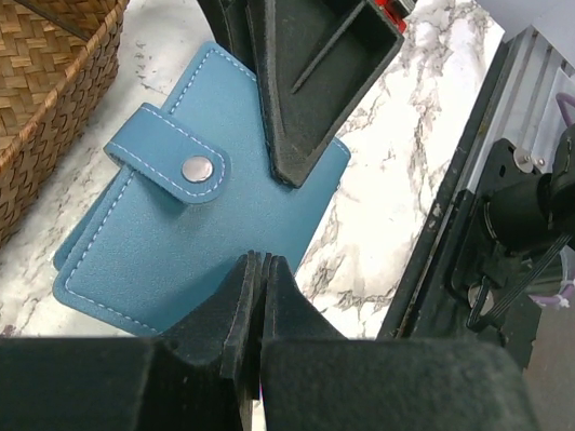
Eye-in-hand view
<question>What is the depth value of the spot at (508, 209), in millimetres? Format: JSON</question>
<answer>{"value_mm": 381}</answer>
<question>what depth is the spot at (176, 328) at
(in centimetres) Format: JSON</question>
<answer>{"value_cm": 8.4}</answer>
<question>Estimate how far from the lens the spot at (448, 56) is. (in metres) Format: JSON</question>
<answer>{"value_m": 0.468}</answer>
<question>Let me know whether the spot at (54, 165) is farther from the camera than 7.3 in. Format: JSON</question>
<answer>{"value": true}</answer>
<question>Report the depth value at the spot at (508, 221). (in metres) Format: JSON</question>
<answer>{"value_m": 0.380}</answer>
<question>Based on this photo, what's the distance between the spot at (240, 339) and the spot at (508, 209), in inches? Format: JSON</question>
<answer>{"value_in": 14.4}</answer>
